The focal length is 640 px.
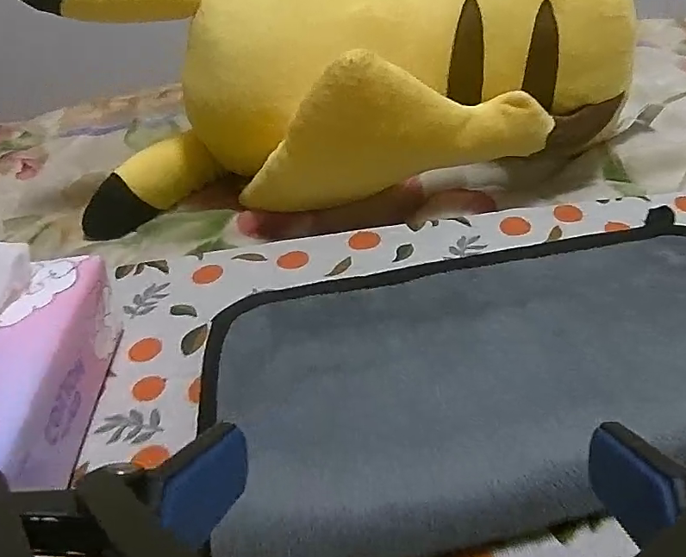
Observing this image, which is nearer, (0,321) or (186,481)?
(186,481)

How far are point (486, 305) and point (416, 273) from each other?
5.4 centimetres

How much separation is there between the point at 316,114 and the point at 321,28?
85mm

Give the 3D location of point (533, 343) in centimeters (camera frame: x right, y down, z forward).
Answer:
(9.4, 3.2, 30.6)

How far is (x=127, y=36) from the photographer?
146.0 cm

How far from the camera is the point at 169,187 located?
541mm

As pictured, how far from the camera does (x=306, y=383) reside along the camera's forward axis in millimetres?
304

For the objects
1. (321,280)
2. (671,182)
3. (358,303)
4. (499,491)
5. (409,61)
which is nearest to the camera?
(499,491)

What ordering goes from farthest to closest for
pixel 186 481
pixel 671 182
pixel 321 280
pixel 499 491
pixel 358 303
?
pixel 671 182, pixel 321 280, pixel 358 303, pixel 499 491, pixel 186 481

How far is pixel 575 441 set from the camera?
9.62 inches

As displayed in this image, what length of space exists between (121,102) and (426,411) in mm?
689

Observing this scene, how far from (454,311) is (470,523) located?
0.136 metres

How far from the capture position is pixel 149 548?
7.7 cm

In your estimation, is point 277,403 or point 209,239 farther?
point 209,239

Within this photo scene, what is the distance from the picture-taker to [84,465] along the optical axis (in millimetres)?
288

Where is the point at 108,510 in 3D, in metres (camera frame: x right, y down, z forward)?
(-0.036, 0.034, 0.086)

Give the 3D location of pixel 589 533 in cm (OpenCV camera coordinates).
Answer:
(9.5, 10.1, 22.5)

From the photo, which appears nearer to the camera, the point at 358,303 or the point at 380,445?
the point at 380,445

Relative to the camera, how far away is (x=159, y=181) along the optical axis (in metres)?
0.535

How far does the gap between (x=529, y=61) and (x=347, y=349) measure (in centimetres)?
28.5

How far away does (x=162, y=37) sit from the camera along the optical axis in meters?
1.474

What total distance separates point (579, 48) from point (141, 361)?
0.389m

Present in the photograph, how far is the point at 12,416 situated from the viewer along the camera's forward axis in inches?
9.45
